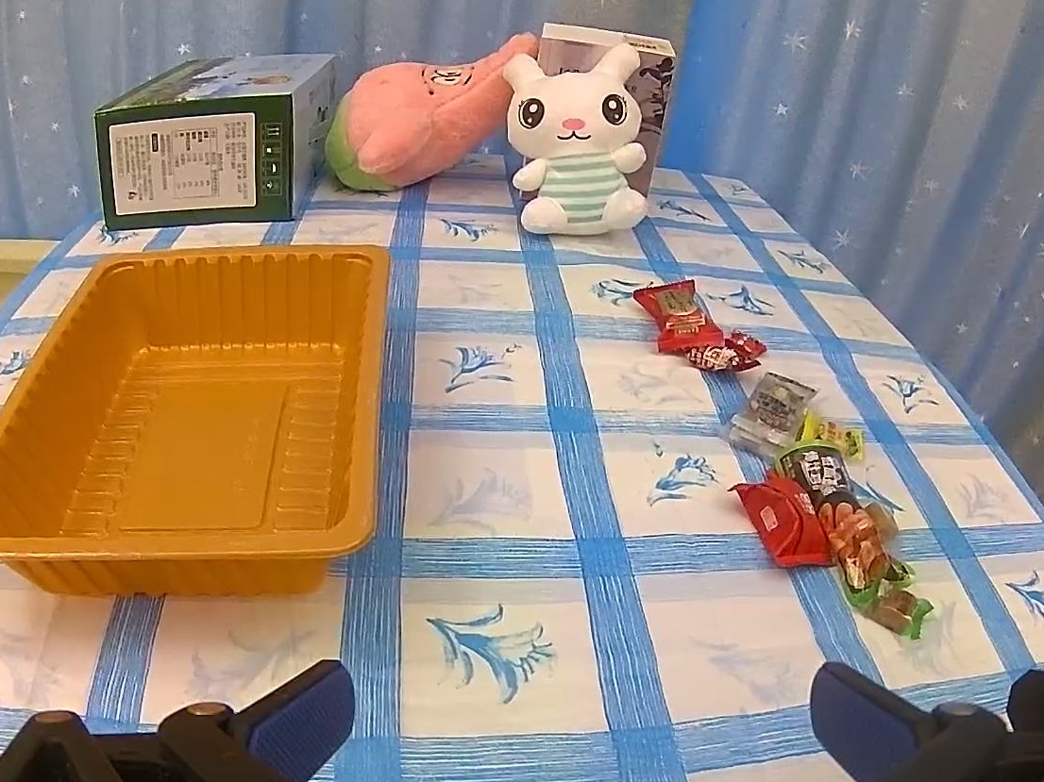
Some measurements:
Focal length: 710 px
If you need the longer item, which of the red packet seen at (778,507) or the tray seen at (185,439) should you not choose?
Answer:
The red packet
If a slot were cut just big enough for the red packet seen at (778,507) to pass through lying flat, could the tray seen at (185,439) also pass through it?
Answer:
No
To get the tray seen at (185,439) out of the picture by the longest sideways route, do I slide it right or left?
Answer:
Right
If this photo were rotated 180 degrees, would the tray seen at (185,439) end up left of centre?
Answer:
No
